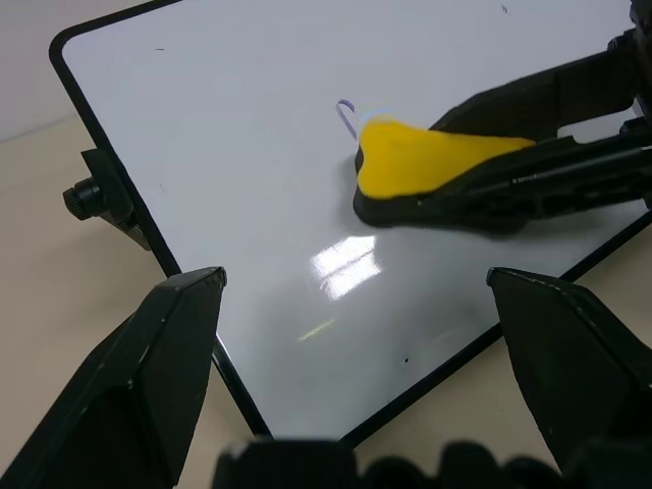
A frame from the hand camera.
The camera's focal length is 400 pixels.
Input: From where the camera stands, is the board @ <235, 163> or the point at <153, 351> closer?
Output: point at <153, 351>
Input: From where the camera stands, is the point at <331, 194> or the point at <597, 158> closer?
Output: point at <597, 158>
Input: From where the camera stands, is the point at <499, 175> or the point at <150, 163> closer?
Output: point at <499, 175>
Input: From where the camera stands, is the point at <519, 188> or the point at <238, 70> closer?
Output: point at <519, 188>
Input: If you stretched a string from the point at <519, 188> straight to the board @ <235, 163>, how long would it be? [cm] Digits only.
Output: 9.9
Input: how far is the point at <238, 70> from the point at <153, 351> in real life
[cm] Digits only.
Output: 13.8
